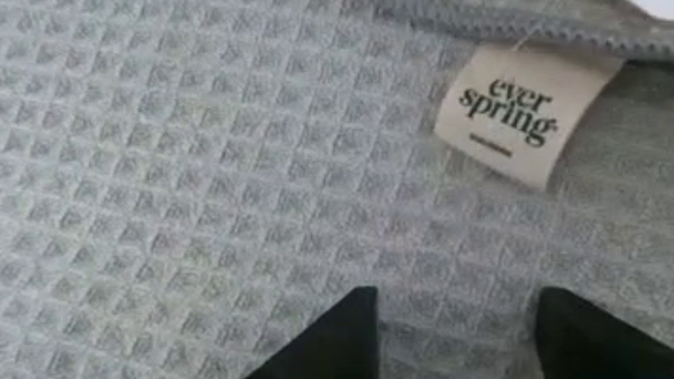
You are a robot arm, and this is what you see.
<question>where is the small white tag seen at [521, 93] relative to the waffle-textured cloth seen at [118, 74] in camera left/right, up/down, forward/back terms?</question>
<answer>right: 8.0 centimeters / down: 0.8 centimeters / back: 2.0 centimeters</answer>
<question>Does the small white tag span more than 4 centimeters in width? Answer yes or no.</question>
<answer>no</answer>
